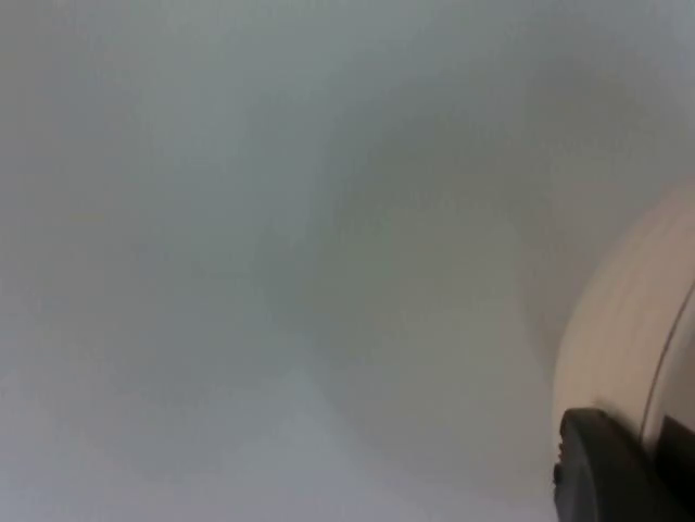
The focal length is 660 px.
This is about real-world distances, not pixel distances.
line length the spot at (346, 77) to the spot at (225, 321): 7.4 cm
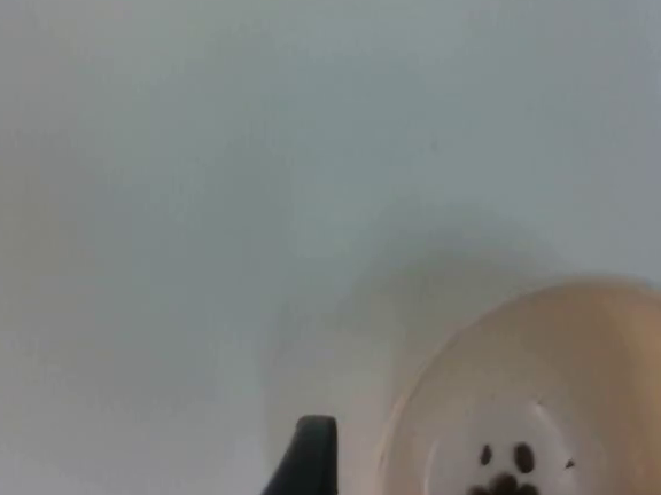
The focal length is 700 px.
line length the spot at (47, 243) to the spot at (553, 150): 20.6 cm
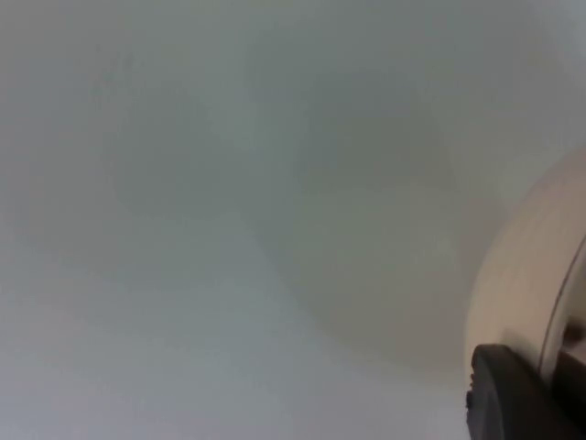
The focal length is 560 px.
line length the spot at (515, 171) to the spot at (261, 169): 9.6 cm
